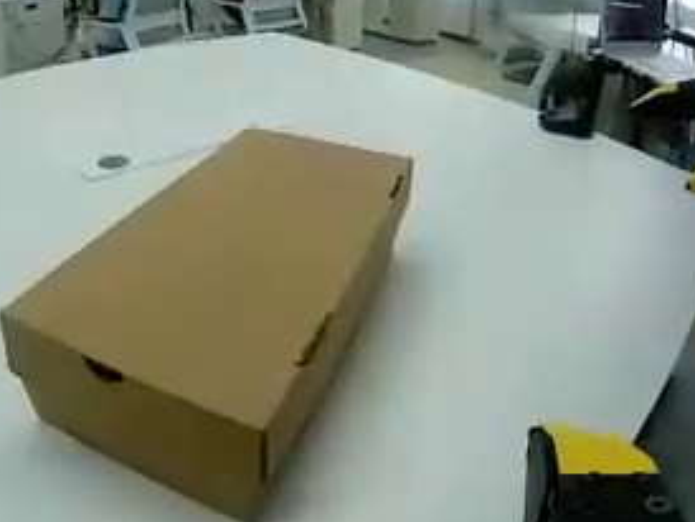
[request] Depth to pixel [343, 95], please. Use meters.
[reply] 0.870
[request] Say which is nearer to the lens: pixel [343, 54] or pixel [178, 497].
[reply] pixel [178, 497]
[request] please estimate depth for pixel [133, 477]
Use meters.
[reply] 0.267
[request] How far is pixel [120, 158] from where the picture was taken (meters)?
[reply] 0.601
[request] Need the farther of pixel [564, 340] and pixel [625, 490] from the camera.
[reply] pixel [564, 340]
